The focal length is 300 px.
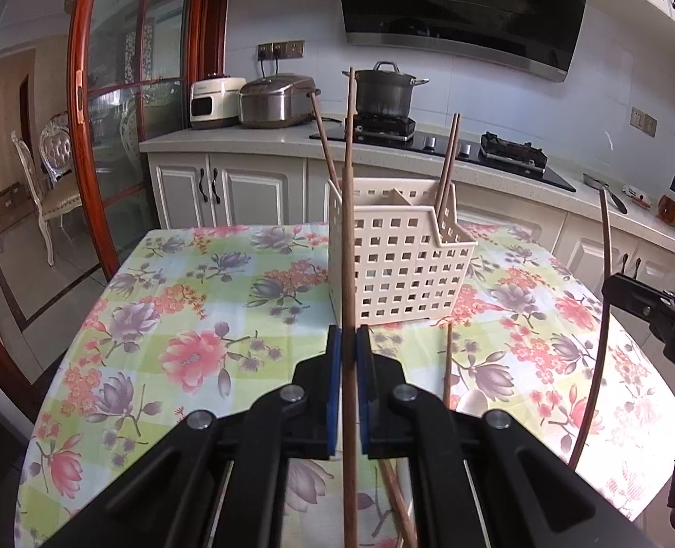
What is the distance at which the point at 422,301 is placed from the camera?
328mm

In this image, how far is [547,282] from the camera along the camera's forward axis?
0.429 m

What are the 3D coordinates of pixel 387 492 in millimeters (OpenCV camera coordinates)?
(37, 170, 186)

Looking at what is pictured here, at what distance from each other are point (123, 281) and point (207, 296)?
0.162m

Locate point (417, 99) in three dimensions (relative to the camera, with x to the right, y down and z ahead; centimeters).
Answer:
(33.7, -74.1, 109.1)

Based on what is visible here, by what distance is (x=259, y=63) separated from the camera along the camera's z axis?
120.6 cm

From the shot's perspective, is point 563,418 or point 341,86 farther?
point 341,86

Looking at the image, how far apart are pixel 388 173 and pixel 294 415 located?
748mm

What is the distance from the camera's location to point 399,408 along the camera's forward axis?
0.075 meters

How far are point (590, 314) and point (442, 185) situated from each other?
13.22 inches

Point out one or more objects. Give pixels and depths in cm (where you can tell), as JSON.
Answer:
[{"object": "wood-framed glass door", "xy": [107, 136]}, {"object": "cream perforated basket", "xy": [399, 263], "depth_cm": 28.9}, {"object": "wooden chopstick", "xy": [349, 233]}, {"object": "loose chopstick", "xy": [448, 370], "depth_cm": 28.4}]

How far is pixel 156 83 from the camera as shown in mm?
1064

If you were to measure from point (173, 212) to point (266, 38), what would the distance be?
3.167ft

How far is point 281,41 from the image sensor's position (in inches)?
43.80

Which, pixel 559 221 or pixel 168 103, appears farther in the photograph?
pixel 168 103

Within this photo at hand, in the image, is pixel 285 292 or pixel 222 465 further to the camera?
pixel 285 292

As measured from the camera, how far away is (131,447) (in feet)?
0.617

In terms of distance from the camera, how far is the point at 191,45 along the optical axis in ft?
3.561
